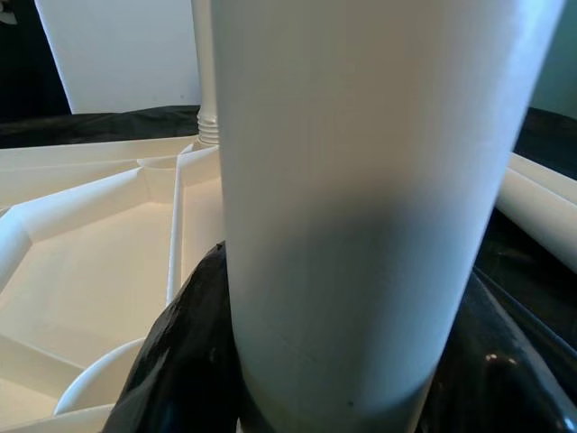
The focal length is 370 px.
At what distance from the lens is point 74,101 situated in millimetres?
588

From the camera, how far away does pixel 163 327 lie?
61 millimetres

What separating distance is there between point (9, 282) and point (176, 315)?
0.223 m

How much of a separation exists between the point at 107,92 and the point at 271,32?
2.110 feet

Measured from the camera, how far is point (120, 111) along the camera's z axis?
1.977ft

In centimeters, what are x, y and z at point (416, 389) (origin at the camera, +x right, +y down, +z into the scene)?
(2.0, 2.9, 5.8)

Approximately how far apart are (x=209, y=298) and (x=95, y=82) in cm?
63.9

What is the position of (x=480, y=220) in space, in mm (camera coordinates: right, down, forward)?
(30, 1, 56)

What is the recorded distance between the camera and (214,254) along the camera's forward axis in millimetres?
73

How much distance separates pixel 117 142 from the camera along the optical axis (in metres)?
0.341

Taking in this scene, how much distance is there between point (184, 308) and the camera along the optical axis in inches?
2.47

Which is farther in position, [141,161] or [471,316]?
[141,161]

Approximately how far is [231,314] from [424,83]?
0.045 metres

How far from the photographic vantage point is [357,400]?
0.183ft

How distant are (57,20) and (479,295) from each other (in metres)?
0.689

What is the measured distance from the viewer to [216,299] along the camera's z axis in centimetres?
6.4

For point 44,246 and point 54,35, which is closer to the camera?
point 44,246

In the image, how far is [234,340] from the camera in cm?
6.1

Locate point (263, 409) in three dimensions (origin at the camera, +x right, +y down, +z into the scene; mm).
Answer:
(-4, 34, 61)

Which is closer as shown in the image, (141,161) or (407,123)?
(407,123)

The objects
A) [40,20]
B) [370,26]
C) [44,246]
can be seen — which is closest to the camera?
[370,26]

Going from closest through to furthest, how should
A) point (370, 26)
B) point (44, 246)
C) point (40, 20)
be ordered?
1. point (370, 26)
2. point (44, 246)
3. point (40, 20)
